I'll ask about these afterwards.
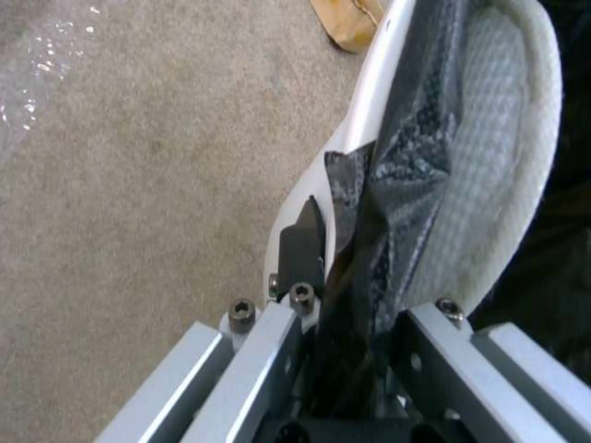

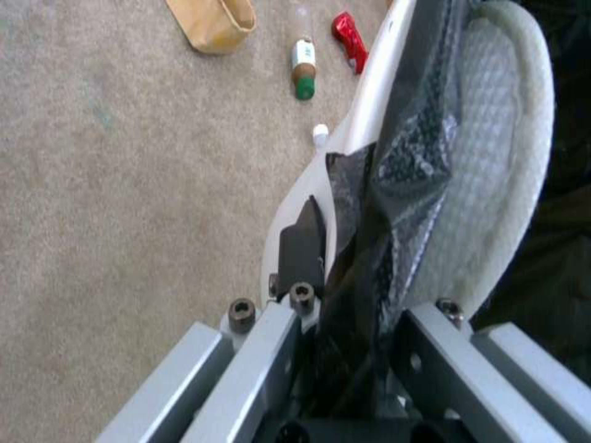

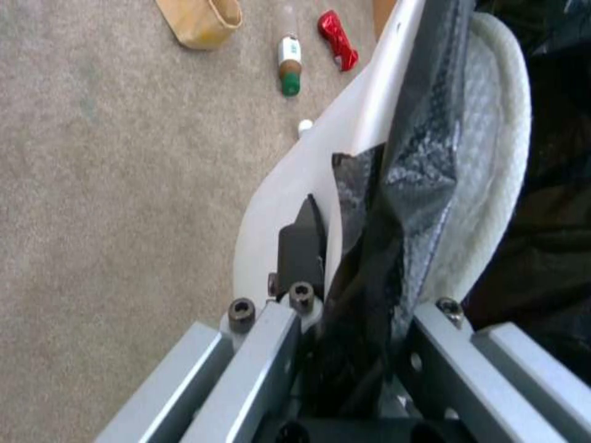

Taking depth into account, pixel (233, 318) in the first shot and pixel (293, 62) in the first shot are 52 cm apart.
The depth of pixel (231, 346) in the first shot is 9 cm.
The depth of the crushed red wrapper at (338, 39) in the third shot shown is 79 cm.
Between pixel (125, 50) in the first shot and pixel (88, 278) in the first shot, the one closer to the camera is pixel (88, 278) in the first shot.
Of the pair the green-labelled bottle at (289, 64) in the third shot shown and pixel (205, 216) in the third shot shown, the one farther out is the green-labelled bottle at (289, 64) in the third shot shown.
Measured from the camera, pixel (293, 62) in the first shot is 55 cm away.
